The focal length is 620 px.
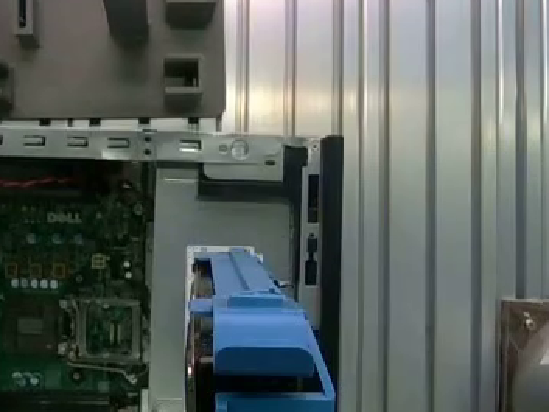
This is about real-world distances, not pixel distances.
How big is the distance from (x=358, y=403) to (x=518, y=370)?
0.133m

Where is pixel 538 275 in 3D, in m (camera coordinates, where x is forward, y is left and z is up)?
(0.550, -0.223, -0.060)

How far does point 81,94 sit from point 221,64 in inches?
4.57

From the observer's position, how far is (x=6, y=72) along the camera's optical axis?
456 millimetres

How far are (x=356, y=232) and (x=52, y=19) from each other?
11.90 inches

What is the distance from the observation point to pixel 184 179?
0.339 metres

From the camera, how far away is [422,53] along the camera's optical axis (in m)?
0.541

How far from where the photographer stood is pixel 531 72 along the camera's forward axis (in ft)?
1.829

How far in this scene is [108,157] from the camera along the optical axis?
321mm

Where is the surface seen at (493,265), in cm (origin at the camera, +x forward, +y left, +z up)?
(54.4, -18.4, -5.0)

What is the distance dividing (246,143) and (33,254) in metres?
0.220

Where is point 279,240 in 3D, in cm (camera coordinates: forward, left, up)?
(34.8, -0.2, -1.9)

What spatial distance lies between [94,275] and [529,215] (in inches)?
14.48

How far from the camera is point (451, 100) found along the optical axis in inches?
21.39

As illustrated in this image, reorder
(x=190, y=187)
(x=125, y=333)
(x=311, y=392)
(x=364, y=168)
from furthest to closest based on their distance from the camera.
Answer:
(x=364, y=168), (x=125, y=333), (x=190, y=187), (x=311, y=392)

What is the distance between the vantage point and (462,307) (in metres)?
0.537

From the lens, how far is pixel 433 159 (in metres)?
0.538

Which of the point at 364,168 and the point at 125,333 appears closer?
the point at 125,333

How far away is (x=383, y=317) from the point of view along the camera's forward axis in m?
0.525

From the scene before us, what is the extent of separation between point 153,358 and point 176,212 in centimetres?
8.1

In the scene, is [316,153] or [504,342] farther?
[504,342]

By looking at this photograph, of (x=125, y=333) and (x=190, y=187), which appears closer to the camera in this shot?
(x=190, y=187)

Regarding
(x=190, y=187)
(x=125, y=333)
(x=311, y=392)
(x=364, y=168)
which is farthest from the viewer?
(x=364, y=168)
